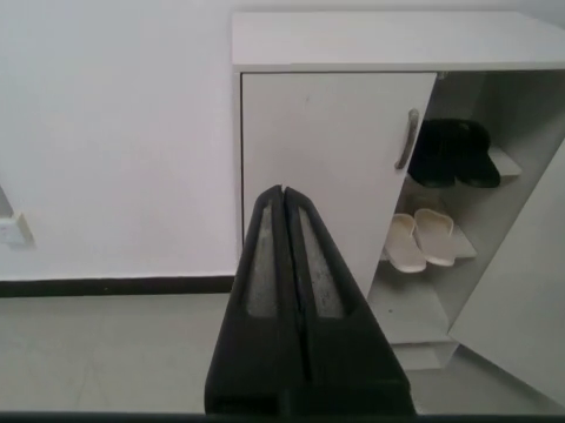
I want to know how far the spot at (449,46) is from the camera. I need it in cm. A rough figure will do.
The camera is 52 centimetres from the spot at (449,46).

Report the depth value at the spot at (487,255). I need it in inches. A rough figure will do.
The spot at (487,255) sits about 30 inches away.

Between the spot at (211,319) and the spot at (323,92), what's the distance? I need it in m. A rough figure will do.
Just about 0.75 metres.

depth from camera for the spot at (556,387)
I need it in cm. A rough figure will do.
The depth is 77 centimetres.

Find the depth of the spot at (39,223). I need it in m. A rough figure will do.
Its depth is about 0.89 metres.

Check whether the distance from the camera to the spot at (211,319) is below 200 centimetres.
Yep

